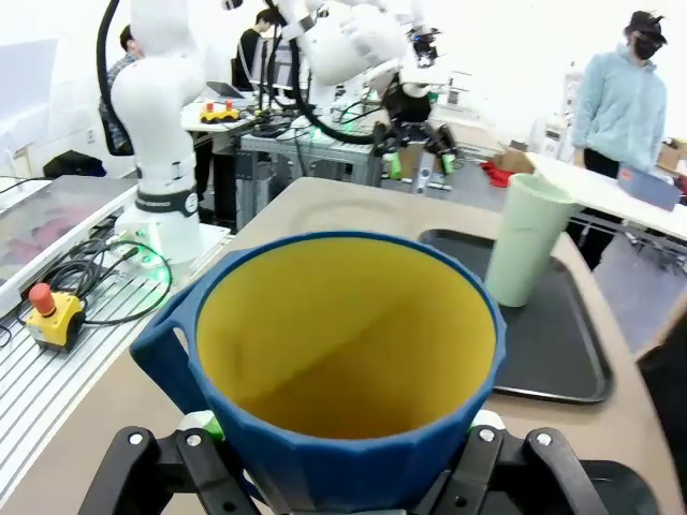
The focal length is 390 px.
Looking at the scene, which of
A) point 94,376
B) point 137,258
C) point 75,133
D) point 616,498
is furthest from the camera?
point 75,133

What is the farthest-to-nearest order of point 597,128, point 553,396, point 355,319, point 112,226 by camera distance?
point 597,128 > point 112,226 > point 553,396 > point 355,319

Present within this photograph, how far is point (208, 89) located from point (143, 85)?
2068 millimetres

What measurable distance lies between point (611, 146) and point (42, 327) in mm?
2052

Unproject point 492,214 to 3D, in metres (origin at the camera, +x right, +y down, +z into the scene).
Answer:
(0.309, -0.108, 0.770)

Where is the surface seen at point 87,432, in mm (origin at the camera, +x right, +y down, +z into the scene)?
(-223, 145, 263)

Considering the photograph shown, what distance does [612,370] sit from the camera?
14.67 inches

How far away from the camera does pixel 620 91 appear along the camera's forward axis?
4.397ft

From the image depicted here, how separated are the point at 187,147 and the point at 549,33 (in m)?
4.80

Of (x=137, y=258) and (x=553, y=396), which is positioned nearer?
(x=553, y=396)

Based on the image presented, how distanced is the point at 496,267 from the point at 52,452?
0.54 metres

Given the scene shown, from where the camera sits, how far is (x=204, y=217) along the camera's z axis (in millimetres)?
2222

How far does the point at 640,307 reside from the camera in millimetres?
2084

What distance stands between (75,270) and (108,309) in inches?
5.65

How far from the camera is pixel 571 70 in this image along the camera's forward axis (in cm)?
380.1

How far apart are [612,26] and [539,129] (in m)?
1.82

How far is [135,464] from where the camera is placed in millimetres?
76

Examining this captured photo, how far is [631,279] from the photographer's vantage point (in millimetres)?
2397

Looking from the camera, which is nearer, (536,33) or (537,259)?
(537,259)

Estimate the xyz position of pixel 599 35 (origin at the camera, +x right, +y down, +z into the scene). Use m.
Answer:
(3.161, -2.852, 3.447)

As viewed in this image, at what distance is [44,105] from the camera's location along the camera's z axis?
0.95m

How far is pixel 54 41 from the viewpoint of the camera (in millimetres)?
860

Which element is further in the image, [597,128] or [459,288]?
[597,128]
